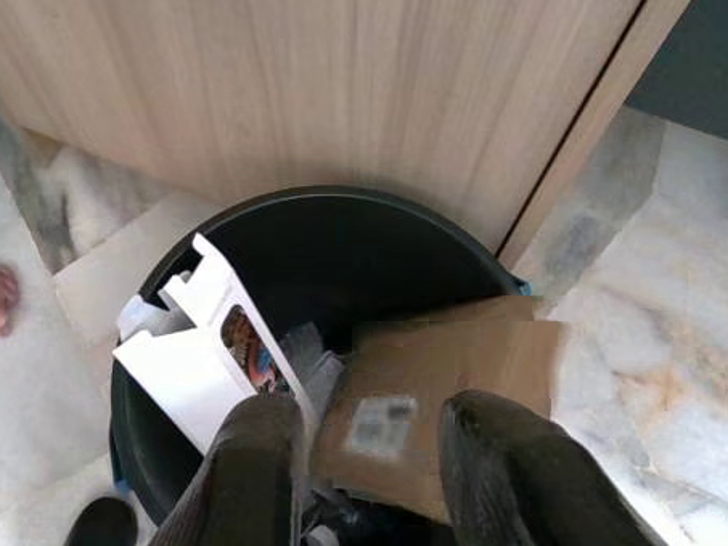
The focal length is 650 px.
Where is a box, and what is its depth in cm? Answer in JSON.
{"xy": [429, 395], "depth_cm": 49.6}
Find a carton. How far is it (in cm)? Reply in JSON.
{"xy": [193, 349], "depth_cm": 48.1}
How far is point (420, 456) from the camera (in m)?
0.488
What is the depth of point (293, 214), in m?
0.511
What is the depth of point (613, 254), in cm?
76.5
